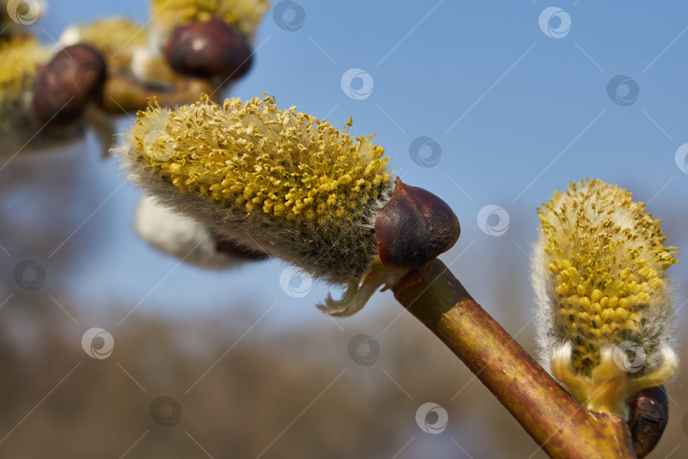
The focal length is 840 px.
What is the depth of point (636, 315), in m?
0.08
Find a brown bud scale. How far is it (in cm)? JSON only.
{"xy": [414, 228], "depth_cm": 7.4}
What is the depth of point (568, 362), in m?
0.08
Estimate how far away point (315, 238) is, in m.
0.08
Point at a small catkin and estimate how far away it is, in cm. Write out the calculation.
Pixel: (266, 181)
Edges: (131, 130), (373, 219)
Size in the image = sqrt((373 - 131)^2 + (219 - 130)^2) = 258 px
Actual size: about 2.3 cm
Depth = focal length * actual size / size in the image = 840 * 2.3 / 258 = 7.5 cm
